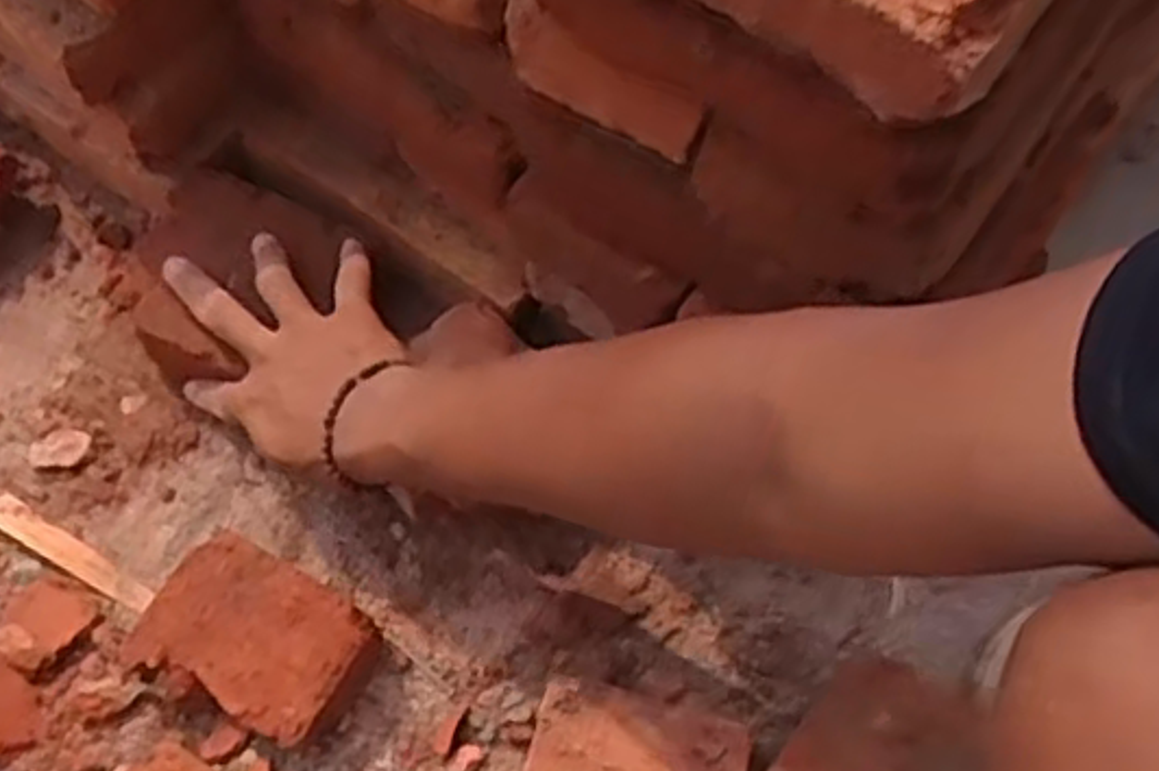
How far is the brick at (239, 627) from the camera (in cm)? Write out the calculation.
Opposite edges: (165, 580), (352, 694)
Real size ~ 11.2 cm
Size in the image = sqrt((352 - 165)**2 + (694 - 580)**2) = 219 px
Focal length ~ 1250 px
Depth = focal length * real size / size in the image = 1250 * 11.2 / 219 = 63.9 cm
